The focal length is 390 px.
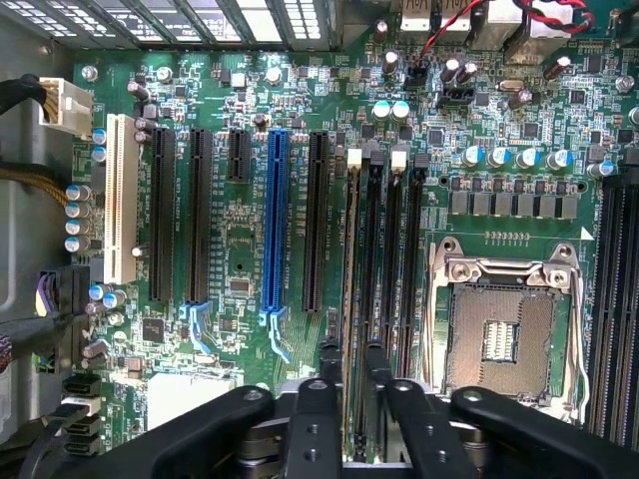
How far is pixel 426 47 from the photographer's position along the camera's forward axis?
16.6 cm

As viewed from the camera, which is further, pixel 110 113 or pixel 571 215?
pixel 110 113

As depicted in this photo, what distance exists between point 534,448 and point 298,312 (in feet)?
0.443

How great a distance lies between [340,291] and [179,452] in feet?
0.428

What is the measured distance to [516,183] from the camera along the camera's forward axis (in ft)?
0.634

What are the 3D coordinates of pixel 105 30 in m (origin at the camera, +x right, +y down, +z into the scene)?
(-0.103, -0.103, 0.188)

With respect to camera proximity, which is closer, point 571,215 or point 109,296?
point 571,215

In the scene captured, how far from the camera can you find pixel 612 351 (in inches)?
7.56

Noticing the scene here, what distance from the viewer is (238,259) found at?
0.208 meters

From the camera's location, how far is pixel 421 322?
200 mm

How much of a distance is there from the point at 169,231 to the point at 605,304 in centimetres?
22.4

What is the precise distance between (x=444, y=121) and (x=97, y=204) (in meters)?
0.188

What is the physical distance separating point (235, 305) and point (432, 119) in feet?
0.460

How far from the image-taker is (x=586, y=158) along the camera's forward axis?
19.0 cm

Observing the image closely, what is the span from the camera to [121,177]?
19.6 cm

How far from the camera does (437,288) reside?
7.83 inches

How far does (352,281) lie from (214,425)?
0.399ft

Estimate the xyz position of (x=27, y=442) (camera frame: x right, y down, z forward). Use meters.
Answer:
(-0.157, 0.107, 0.209)

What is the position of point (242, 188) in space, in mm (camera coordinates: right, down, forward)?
(-40, -29, 206)

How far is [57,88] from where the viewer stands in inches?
7.32
